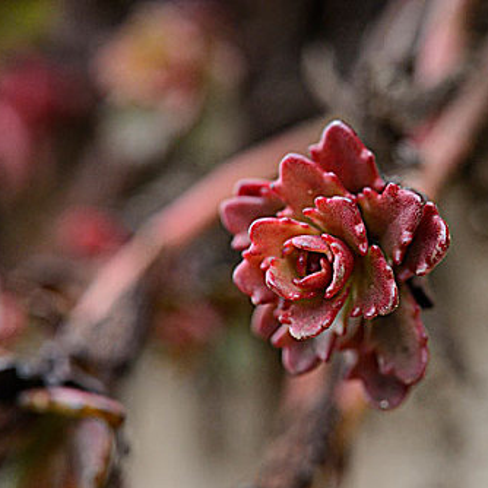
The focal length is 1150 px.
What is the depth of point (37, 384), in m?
0.119
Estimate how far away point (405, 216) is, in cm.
9.3
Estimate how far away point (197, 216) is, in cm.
14.8
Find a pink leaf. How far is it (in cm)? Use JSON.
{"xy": [401, 341], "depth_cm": 9.9}
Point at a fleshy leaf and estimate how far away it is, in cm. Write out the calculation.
Position in the image: (72, 403)
Opposite edges: (19, 395), (124, 412)
Size in pixels = √((124 - 19)² + (412 - 395)²) = 106 px
Actual size ≈ 1.1 cm
Distance = focal length × actual size / size in pixels = 1150 × 1.1 / 106 = 11.9 cm
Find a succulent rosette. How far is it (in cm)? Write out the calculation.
Position in the image: (338, 262)
Opposite edges: (294, 157), (393, 405)
Size in pixels = √((393 - 294)² + (405 - 157)²) = 267 px
Actual size ≈ 2.2 cm
Distance = focal length × actual size / size in pixels = 1150 × 2.2 / 267 = 9.5 cm
